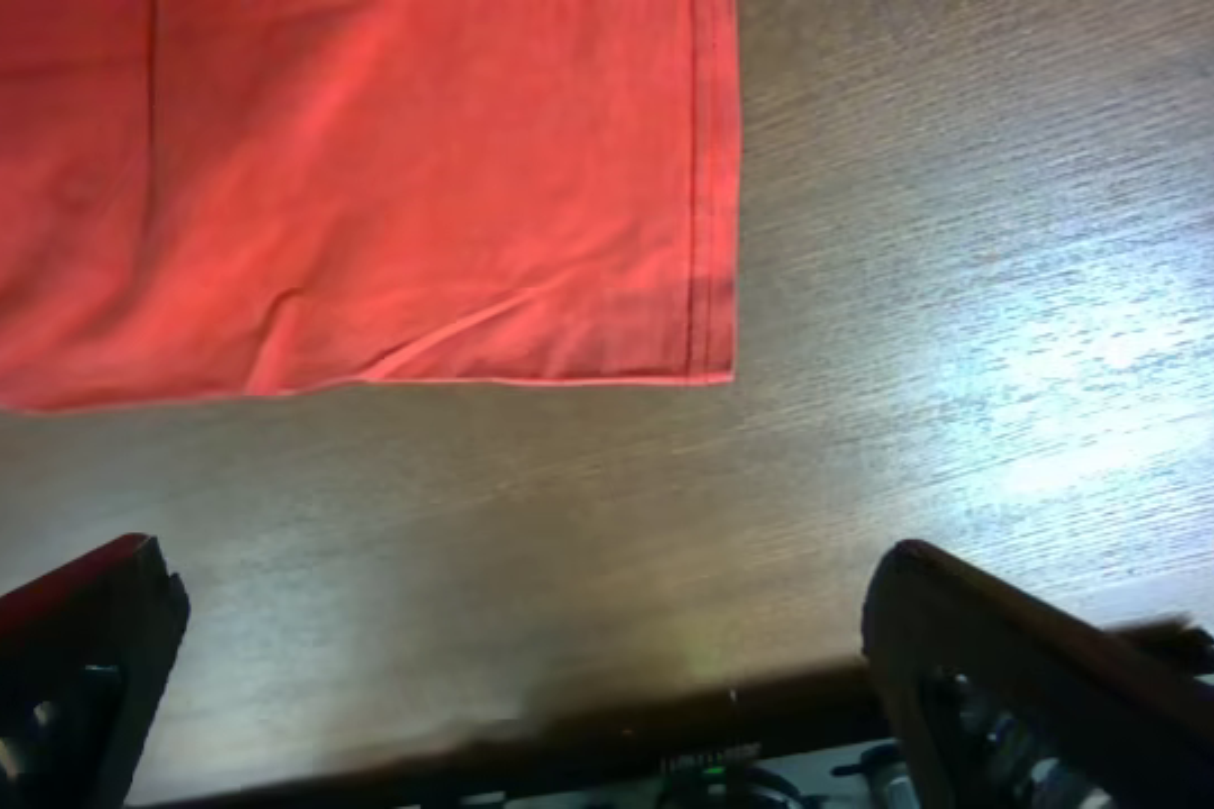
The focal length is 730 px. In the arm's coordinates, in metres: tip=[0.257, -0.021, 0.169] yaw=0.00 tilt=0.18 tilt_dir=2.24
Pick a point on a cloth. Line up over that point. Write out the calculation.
Cloth: pixel (171, 198)
Where the gripper would land: (582, 357)
Offset right in the picture ≈ -0.150 m
Offset up in the picture ≈ 0.057 m
Picture right, in the arm's axes = (cos(yaw), sin(yaw)) = (cos(0.00), sin(0.00)) = (1.000, 0.000)
Picture up, in the arm's axes = (-sin(yaw), cos(yaw)) = (0.000, 1.000)
Move = offset right × picture right + offset up × picture up = -0.150 × (1.000, 0.000) + 0.057 × (0.000, 1.000) = (-0.150, 0.057) m
Target = tip + move = (0.257, -0.021) + (-0.150, 0.057) = (0.107, 0.036) m
Distance to move = √((-0.150)² + 0.057²) = 0.160 m
Lined up before the move (within 0.02 m)? 0.160 ≥ 0.02, so no
